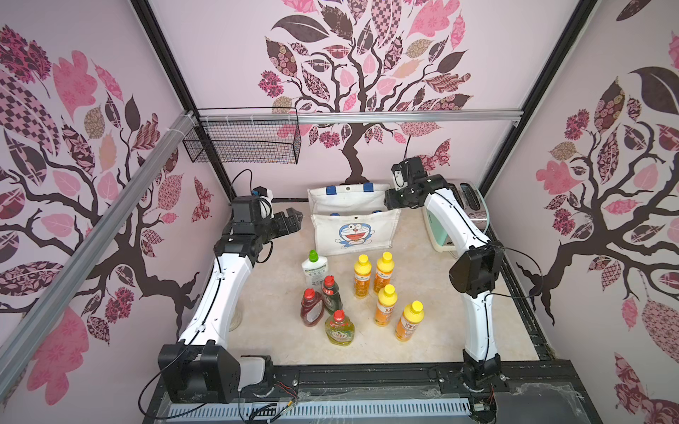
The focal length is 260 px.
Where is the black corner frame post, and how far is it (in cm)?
(143, 9), 68.4 cm
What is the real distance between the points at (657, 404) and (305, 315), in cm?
84.7
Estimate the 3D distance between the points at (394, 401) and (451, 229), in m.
0.52
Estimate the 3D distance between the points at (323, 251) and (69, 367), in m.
0.73
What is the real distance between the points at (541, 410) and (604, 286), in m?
0.39
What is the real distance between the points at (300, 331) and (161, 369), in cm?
50.2
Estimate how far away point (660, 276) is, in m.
0.56
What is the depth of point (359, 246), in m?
1.04
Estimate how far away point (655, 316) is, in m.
0.57
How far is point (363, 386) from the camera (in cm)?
75.2
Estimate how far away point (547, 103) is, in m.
0.89
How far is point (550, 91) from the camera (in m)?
0.86
